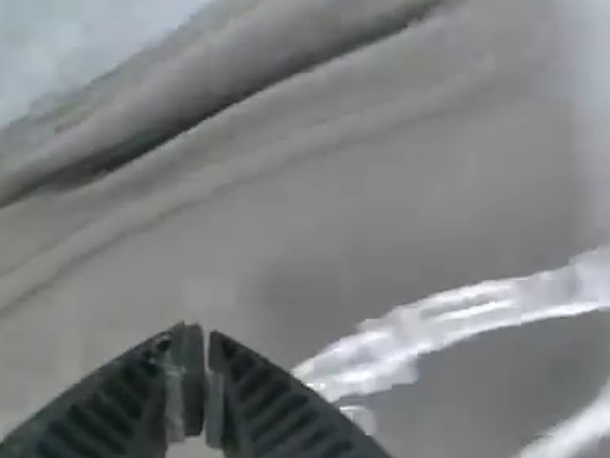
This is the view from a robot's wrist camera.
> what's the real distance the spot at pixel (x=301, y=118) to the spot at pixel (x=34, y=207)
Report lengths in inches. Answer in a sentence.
The direct distance between the spot at pixel (x=301, y=118) and the spot at pixel (x=34, y=207) works out to 2.4in.
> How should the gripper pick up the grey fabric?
Pinch a raised fold gently
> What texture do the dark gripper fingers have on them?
Parallel ridges
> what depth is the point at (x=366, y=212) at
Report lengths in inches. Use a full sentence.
The camera's distance to the point at (x=366, y=212) comes out to 6.4in.
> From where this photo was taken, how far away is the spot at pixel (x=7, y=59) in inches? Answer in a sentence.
In camera coordinates, the spot at pixel (x=7, y=59) has a depth of 5.6in.
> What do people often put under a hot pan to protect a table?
A trivet
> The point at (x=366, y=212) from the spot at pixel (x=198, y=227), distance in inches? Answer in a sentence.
As the crow flies, the point at (x=366, y=212) to the spot at pixel (x=198, y=227) is 1.5in.
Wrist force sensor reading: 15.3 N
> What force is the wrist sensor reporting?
15.3 N
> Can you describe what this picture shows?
A blurry close-up shows a dark ridged gripper over creased grey fabric, with a shiny, whitish, see-through strip curving across the lower right.
